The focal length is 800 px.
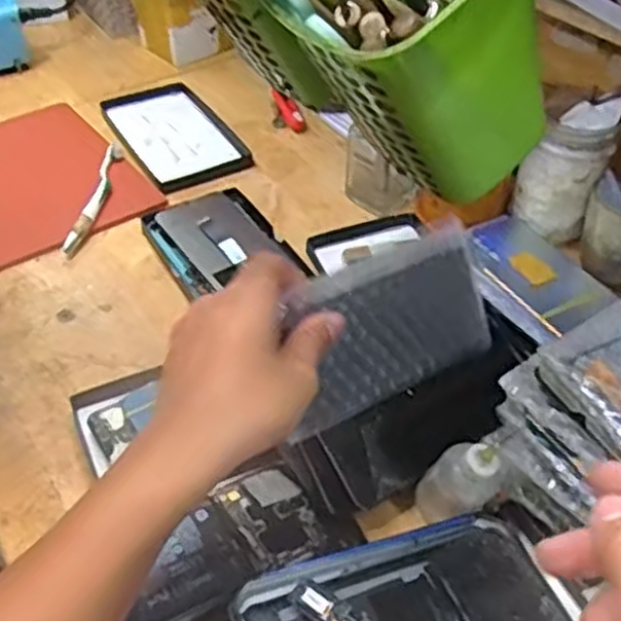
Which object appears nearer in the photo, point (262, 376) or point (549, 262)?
point (262, 376)

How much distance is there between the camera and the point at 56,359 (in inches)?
23.78

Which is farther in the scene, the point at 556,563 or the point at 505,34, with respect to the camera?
the point at 556,563

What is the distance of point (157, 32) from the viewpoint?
93.2cm

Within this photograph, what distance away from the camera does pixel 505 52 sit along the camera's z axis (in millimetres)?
297

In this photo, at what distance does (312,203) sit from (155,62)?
1.060ft

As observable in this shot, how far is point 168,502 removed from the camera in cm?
36.4

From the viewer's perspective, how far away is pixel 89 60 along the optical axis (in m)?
0.933

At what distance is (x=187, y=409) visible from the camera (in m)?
0.376

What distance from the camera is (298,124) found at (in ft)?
2.767

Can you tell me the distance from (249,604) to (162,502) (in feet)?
0.321

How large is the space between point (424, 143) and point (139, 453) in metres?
0.191

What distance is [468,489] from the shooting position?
473mm

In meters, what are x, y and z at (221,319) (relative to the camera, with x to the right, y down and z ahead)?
(-0.045, 0.004, 0.403)

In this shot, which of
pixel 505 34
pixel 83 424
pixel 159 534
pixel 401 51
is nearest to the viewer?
pixel 401 51

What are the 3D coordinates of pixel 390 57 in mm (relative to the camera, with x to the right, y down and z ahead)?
(26, -83, 262)

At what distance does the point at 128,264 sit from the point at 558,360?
39.7 centimetres

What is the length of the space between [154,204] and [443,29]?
53.6 cm

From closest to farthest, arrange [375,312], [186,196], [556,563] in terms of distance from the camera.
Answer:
[556,563], [375,312], [186,196]

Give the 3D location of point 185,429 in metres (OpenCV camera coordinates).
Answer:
(-0.058, 0.055, 0.369)

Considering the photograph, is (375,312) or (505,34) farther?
(375,312)

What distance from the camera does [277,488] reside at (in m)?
0.505

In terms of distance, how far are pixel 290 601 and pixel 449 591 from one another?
0.299ft
